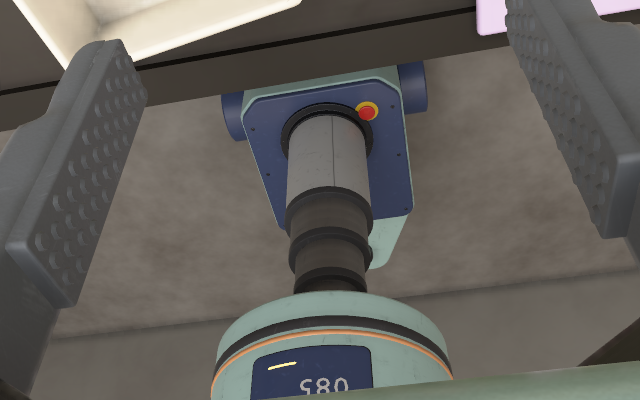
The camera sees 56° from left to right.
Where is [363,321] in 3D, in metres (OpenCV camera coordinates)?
(0.054, 0.152, 0.753)

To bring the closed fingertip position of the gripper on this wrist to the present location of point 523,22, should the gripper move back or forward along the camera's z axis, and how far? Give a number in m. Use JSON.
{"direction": "back", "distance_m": 0.019}

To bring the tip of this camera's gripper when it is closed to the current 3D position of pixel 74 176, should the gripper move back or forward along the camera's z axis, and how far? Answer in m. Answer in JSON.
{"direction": "back", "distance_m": 0.028}

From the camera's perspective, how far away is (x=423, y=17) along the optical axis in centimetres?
53.8

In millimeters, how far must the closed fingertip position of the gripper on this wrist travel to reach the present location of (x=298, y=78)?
452

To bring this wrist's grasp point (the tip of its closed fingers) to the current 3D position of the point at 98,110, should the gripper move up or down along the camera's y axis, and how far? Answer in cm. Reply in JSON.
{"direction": "down", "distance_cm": 1.9}

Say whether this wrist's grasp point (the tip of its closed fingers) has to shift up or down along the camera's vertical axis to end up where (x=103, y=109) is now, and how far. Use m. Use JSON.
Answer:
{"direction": "down", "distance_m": 0.018}

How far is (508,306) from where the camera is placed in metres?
1.95

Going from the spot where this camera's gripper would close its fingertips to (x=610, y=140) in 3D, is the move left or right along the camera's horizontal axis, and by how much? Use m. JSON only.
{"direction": "right", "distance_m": 0.039}

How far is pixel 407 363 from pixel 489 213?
3.700 feet

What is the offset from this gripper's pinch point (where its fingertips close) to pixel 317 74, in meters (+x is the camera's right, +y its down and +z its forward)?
(-0.001, -0.083, 0.441)

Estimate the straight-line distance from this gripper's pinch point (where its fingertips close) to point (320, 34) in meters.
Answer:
0.44

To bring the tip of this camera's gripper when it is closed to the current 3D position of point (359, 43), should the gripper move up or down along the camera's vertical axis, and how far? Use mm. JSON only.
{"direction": "up", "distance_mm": 107}

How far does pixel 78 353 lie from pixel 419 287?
122.7 centimetres

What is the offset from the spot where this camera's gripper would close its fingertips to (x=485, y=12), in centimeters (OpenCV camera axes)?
(14.3, -12.5, 38.6)

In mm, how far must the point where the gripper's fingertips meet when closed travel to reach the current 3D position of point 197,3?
393

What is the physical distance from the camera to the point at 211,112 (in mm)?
1524

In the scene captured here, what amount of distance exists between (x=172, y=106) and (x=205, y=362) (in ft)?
3.05

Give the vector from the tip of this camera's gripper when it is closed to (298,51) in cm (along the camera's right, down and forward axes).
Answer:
(-1.8, -10.1, 42.4)

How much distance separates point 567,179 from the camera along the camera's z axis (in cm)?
168.9
